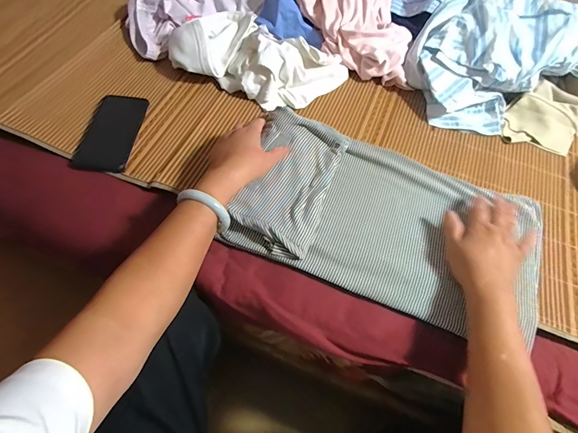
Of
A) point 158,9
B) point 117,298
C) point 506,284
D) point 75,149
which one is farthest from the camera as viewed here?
point 158,9

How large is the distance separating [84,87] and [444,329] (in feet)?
2.325

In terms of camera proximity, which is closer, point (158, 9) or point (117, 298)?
point (117, 298)

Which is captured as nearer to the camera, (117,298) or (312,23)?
(117,298)

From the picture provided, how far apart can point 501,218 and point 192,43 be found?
1.884 feet

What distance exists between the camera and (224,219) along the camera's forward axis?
0.457 meters

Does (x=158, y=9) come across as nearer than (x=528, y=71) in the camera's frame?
No

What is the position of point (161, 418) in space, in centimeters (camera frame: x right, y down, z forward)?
(-16.8, 26.6, 46.2)

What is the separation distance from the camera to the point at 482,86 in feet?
2.116

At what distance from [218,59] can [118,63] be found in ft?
0.640

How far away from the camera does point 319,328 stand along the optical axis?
47.9 centimetres

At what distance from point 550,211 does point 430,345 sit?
326 millimetres

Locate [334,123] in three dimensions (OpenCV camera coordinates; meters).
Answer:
(0.084, -0.171, 0.644)

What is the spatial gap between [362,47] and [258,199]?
37.6 cm

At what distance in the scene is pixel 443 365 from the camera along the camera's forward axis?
1.427 ft

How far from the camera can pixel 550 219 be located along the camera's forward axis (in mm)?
565

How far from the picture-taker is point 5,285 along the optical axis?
0.975 m

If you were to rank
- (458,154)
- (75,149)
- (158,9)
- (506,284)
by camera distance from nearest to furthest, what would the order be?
(506,284) < (75,149) < (458,154) < (158,9)

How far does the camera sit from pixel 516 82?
0.628 meters

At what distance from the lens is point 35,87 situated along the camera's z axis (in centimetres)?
62.4

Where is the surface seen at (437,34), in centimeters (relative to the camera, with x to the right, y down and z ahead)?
(27.7, -33.8, 65.2)

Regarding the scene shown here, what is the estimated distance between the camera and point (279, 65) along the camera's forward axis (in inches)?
24.40

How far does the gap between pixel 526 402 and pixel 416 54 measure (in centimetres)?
57.5
